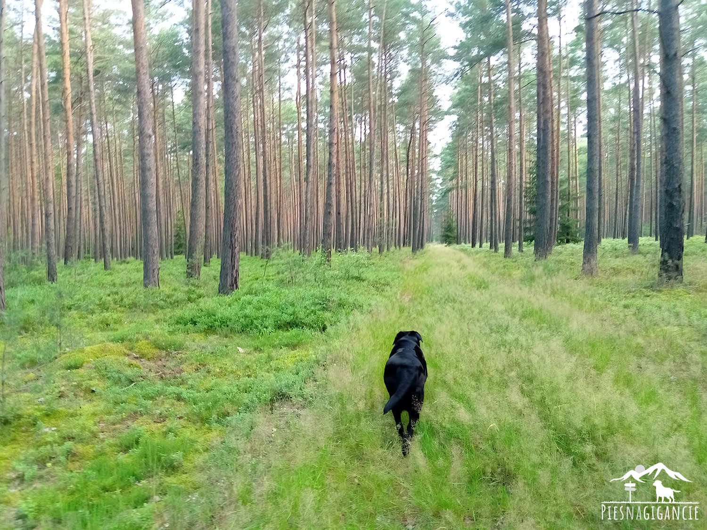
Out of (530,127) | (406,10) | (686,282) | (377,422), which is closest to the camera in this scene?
(377,422)

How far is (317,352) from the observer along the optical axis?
6.40 m

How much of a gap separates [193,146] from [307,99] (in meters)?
6.23

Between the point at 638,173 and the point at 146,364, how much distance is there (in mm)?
20785

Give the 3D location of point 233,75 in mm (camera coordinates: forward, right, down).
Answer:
(10969, -3092, -4876)

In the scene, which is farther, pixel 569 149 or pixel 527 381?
pixel 569 149

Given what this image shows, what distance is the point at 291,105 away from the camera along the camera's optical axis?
3606 cm

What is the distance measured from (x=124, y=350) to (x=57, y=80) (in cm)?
2317

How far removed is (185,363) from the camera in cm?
644

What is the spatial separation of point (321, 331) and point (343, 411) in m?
3.66

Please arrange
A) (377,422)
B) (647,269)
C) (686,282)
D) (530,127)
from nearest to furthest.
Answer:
(377,422)
(686,282)
(647,269)
(530,127)

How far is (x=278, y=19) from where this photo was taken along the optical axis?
22.6 metres

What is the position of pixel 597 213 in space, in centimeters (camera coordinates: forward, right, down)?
(1320, 755, -160)

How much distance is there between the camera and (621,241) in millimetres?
27938

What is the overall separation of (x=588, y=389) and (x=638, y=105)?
20.3m

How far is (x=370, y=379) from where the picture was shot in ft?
16.6

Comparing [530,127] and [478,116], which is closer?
[478,116]

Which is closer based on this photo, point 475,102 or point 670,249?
point 670,249

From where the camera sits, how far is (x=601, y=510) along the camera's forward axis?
2.90 meters

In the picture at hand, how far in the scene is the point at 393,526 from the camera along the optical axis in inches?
115

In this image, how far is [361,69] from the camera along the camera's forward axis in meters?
26.1

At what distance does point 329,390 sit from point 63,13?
19.7 metres

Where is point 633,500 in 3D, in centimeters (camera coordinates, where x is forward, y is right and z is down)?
(291, 191, 160)
